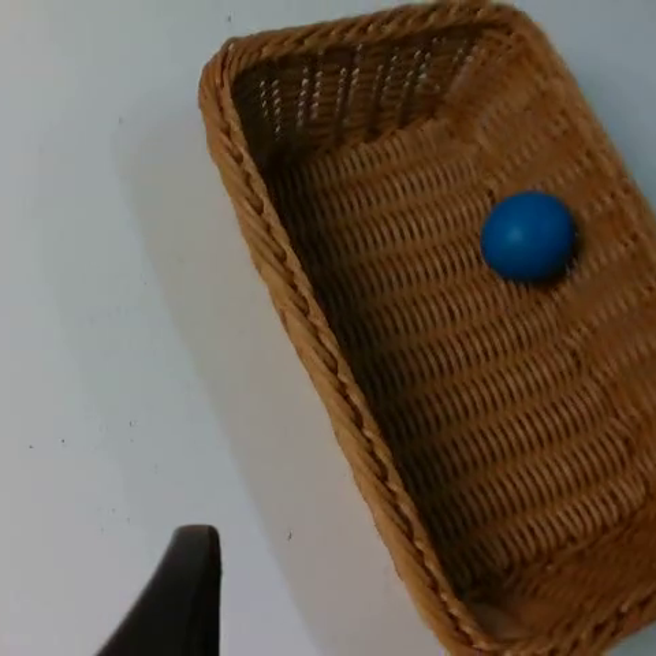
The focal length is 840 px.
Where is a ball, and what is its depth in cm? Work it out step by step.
Position in the image: (528, 237)
Edge pixels: (528, 192), (528, 283)
Apparent size = 283 - 192 = 91 px
Physical size ≈ 4.6 cm
Depth = focal length * physical size / apparent size = 840 * 4.6 / 91 = 42.5 cm
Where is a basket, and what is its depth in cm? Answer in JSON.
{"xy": [433, 343], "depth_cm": 42.3}
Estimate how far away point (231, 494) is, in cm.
37.8
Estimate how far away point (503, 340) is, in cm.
43.0
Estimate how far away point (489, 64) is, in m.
0.448
